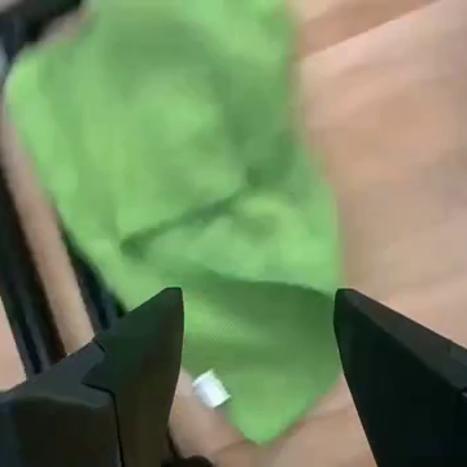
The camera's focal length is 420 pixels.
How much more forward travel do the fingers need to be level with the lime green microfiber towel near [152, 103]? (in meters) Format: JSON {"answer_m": 0.170}
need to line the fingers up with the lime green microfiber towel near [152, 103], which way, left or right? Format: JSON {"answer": "left"}
